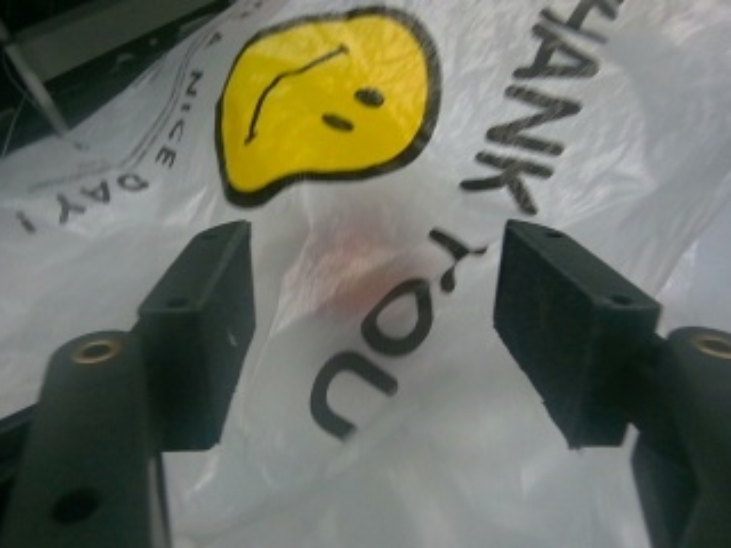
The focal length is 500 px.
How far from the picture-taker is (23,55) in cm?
138.9

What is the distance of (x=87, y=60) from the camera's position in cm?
152.5

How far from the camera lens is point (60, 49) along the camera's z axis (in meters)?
1.458

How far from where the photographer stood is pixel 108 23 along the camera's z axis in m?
1.536

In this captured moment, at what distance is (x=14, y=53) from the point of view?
1.357 meters

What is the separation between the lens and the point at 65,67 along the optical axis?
4.873 ft

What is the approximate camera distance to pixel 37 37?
4.590 feet

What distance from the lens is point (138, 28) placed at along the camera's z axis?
63.80 inches
